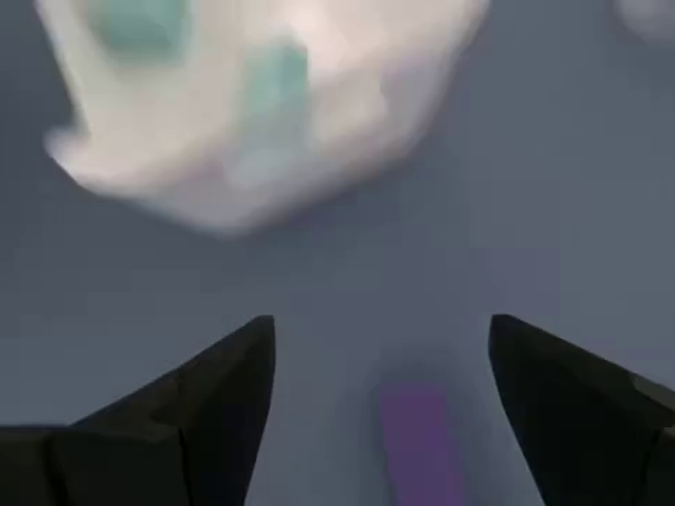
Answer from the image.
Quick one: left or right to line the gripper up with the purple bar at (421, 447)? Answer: right
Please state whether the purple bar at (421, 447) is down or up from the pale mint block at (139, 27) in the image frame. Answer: down
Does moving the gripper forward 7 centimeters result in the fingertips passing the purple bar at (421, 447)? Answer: Yes.
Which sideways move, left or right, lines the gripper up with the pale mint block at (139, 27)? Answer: left
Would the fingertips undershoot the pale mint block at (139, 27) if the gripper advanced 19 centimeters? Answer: No.
